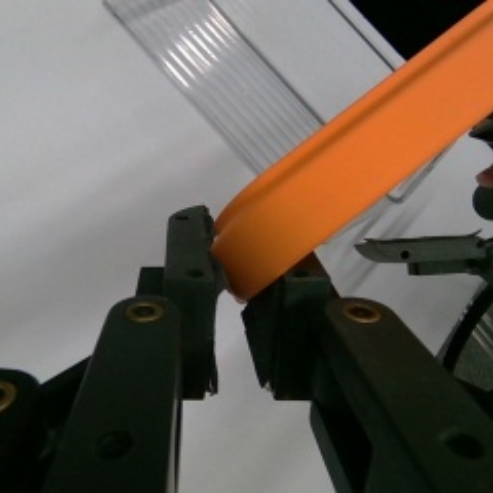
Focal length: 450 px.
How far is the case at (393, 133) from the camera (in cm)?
9.0
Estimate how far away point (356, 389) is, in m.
0.06
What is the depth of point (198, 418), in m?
0.25
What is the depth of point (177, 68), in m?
0.34
